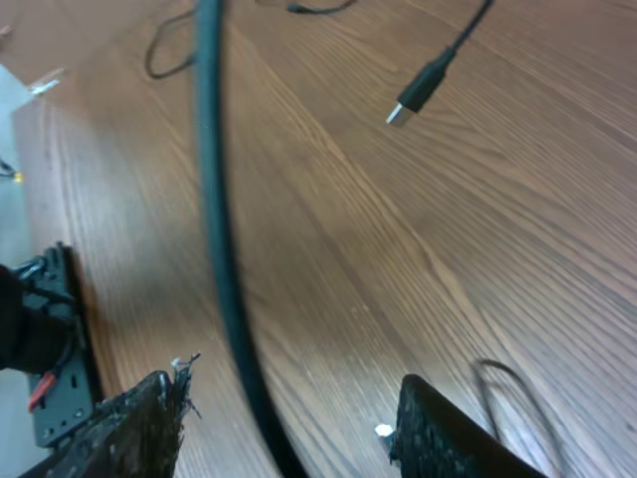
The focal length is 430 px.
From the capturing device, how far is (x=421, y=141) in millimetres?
481

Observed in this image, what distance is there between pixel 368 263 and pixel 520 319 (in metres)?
0.142

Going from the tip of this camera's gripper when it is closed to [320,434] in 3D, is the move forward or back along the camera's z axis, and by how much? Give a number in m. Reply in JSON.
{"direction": "forward", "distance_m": 0.277}

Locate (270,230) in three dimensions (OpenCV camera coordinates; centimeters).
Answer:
(-5.5, -1.0, 48.5)

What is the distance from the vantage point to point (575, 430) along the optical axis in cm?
32.6

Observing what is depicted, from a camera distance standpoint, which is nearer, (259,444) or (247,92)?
(259,444)

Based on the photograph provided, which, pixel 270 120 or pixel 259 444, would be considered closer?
pixel 259 444

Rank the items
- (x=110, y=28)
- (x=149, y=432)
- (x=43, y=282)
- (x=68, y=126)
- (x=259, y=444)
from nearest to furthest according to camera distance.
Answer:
(x=149, y=432) < (x=259, y=444) < (x=43, y=282) < (x=68, y=126) < (x=110, y=28)

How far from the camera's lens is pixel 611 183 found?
40.3 cm

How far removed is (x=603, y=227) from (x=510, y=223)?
0.073 meters

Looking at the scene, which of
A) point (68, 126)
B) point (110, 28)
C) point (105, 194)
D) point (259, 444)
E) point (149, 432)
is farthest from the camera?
point (110, 28)

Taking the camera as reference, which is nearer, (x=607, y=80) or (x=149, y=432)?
(x=149, y=432)

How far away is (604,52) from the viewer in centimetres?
47.0

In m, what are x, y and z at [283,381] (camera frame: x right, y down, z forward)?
(-0.033, 0.133, 0.401)

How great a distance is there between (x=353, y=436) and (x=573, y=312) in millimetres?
208

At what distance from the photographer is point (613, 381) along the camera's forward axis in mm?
334

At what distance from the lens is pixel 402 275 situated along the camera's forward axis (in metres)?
0.417

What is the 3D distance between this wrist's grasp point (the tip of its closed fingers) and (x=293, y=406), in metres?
0.317

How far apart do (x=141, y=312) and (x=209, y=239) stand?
0.113 m

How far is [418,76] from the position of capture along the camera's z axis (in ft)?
1.658

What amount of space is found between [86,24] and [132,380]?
64.5cm

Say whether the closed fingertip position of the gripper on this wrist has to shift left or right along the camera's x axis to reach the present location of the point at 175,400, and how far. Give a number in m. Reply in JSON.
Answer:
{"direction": "left", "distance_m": 0.024}

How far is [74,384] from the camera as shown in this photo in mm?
439

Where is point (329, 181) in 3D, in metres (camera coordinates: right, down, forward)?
(0.012, -0.066, 0.491)

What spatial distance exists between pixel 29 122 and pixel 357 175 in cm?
62.6

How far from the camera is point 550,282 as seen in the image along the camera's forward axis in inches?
14.92

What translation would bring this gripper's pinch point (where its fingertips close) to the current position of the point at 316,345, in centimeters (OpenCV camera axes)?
(0.3, 6.7, 31.5)
